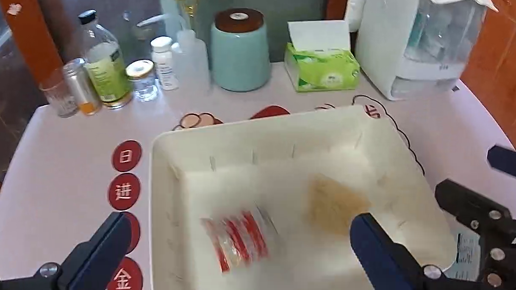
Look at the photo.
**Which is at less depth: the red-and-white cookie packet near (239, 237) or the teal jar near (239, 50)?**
the red-and-white cookie packet

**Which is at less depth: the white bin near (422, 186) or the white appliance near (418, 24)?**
the white bin

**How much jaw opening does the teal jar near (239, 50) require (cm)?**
10.4 cm

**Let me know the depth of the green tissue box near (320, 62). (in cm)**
44.7 cm

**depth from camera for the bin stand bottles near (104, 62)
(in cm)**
39.9 cm

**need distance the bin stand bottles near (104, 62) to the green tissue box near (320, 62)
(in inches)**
15.3 in

